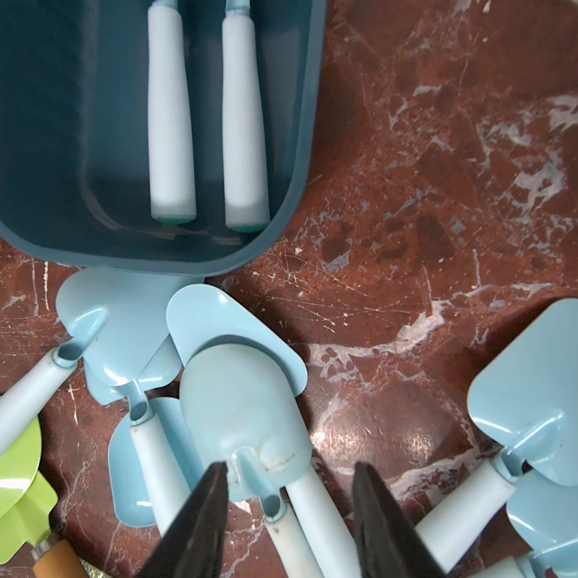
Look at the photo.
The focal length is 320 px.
offset from gripper axis to the pale handle seen at [329, 536]: 0.9in right and 4.7in down
the pale handle seen at [329, 536] z distance from camera: 7.5in
fingertip distance (the shovel seen at [541, 396]): 6.1in
